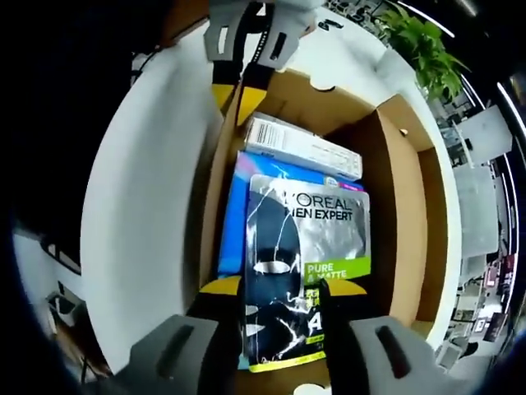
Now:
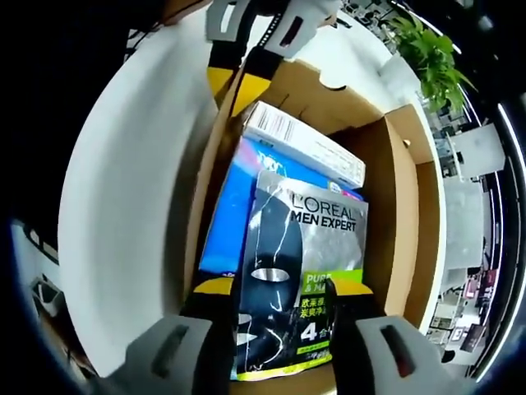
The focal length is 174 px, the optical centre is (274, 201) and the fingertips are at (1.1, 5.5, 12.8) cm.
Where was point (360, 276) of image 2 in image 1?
[367, 263]
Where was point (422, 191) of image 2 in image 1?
[426, 177]
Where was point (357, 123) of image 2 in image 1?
[352, 119]
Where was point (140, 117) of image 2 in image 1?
[155, 131]
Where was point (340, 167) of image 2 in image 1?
[337, 163]
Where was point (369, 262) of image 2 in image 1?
[375, 248]
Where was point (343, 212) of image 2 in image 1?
[337, 204]
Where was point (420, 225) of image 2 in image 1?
[427, 211]
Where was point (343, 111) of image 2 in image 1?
[337, 109]
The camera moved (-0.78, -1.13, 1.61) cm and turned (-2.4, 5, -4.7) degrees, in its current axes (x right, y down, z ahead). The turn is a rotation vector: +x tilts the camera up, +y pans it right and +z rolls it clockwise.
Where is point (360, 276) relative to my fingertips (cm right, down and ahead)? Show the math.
Match in image 1: (367, 263)
Lens distortion: too large to triangulate
Depth by eye ≈ 13.8 cm
Right of the camera ≈ 8.1 cm
Down from the camera ≈ 7.1 cm
Offset = (right, down, depth) - fingertips = (8.1, 7.1, 13.8) - (1.1, 5.5, 12.8) = (7.0, 1.6, 1.0) cm
Between the fingers? no
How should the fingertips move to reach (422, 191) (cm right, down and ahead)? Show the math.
Match in image 1: (426, 177)
Lens distortion: too large to triangulate
Depth by eye ≈ 21.2 cm
Right of the camera ≈ 25.0 cm
Down from the camera ≈ -1.7 cm
Offset = (right, down, depth) - fingertips = (25.0, -1.7, 21.2) - (1.1, 5.5, 12.8) = (23.9, -7.2, 8.4) cm
Between the fingers? no
